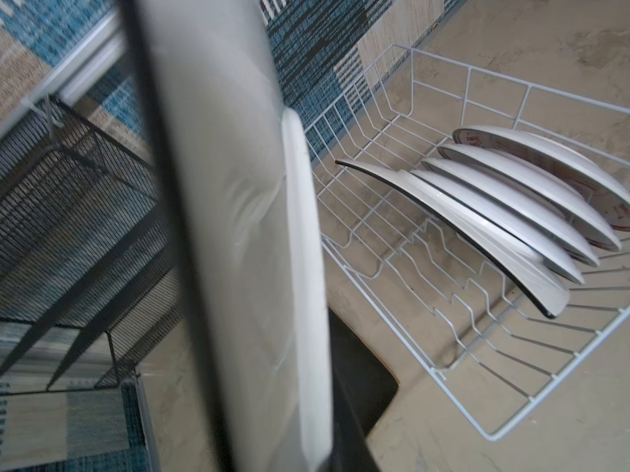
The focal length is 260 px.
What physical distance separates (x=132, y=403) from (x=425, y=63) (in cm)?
96.6

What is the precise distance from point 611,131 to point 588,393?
334mm

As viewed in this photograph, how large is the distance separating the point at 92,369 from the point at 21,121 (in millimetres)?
463

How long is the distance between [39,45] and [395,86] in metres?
0.600

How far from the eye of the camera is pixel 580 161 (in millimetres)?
230

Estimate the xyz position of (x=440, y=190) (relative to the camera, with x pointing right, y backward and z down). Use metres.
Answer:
(0.120, -0.259, -0.042)

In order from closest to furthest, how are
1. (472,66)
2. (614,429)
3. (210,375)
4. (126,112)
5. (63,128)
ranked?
(210,375) → (614,429) → (63,128) → (126,112) → (472,66)

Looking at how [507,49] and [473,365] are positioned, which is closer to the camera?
[473,365]

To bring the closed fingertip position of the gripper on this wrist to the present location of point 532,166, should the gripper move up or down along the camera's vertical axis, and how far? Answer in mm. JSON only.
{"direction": "up", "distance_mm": 109}

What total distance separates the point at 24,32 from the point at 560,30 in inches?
31.86

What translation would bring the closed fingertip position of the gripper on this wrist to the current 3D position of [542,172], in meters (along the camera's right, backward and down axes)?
(0.214, -0.154, -0.104)

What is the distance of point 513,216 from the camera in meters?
0.232

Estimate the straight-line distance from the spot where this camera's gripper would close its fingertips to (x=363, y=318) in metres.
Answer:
0.344

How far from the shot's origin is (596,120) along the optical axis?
400 mm

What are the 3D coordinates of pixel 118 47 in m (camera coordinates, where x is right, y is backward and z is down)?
(-0.237, -0.304, -0.213)

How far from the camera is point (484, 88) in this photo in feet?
1.637

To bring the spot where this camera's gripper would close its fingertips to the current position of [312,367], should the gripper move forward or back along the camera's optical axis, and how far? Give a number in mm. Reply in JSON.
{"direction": "back", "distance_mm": 21}

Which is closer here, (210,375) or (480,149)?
(210,375)

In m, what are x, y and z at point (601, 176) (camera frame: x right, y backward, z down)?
(0.232, -0.221, -0.045)

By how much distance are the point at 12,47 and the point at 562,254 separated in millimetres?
596

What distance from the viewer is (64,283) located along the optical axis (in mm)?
454

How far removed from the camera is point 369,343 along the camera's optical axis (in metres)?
0.404

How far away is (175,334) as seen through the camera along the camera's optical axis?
570 mm

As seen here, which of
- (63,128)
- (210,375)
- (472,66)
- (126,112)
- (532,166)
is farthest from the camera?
(472,66)

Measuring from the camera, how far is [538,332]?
33.2cm

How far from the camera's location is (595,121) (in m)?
0.400

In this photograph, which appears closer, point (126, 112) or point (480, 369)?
point (480, 369)
